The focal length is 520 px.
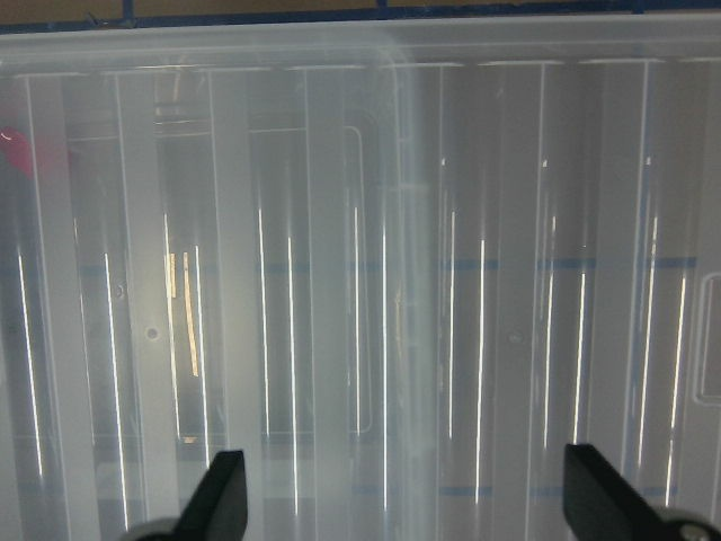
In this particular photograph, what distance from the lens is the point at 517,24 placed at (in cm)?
31.8

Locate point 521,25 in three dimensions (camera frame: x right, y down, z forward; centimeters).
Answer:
(9.6, -14.9, 31.8)

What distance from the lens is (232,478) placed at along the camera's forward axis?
0.431 feet

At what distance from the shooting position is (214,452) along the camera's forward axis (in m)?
0.32

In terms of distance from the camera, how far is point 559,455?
31.7cm

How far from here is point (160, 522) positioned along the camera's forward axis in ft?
1.08

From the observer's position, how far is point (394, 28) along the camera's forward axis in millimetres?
327

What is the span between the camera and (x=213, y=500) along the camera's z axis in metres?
0.12

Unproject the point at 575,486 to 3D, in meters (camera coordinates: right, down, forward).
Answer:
(0.056, 0.057, 0.138)

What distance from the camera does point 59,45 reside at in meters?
0.33

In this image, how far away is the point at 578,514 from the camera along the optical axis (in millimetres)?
136
